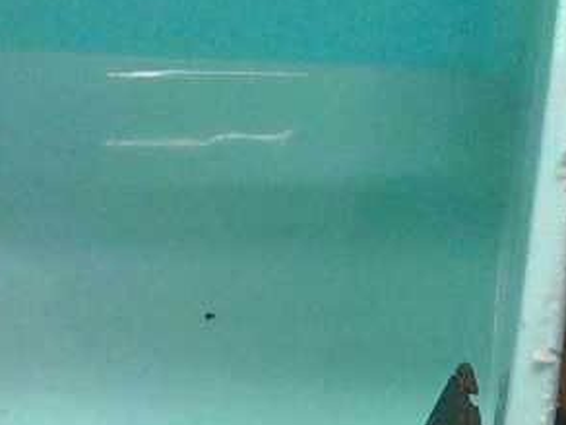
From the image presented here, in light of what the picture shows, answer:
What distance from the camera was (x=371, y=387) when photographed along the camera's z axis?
16.6 cm

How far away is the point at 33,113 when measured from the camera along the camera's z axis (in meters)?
0.208

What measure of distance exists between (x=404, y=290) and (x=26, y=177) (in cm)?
9.6

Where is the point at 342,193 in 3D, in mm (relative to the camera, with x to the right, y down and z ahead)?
(14, -5, 183)

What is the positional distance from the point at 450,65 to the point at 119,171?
0.276ft

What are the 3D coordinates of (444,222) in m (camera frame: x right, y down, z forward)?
(0.037, 0.002, 0.175)

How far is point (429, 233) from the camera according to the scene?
175mm

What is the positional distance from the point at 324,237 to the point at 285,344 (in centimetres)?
2.6

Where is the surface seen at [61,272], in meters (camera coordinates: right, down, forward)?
(-0.050, 0.014, 0.192)

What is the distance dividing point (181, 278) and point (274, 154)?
0.119 ft

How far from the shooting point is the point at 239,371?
174mm

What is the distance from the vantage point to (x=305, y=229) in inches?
7.18

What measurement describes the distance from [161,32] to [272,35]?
0.092 feet

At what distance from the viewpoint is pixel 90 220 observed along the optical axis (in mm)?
195

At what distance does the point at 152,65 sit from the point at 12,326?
7.1 cm

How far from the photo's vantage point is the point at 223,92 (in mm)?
200

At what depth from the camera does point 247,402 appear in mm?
170

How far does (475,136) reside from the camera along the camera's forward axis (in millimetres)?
181
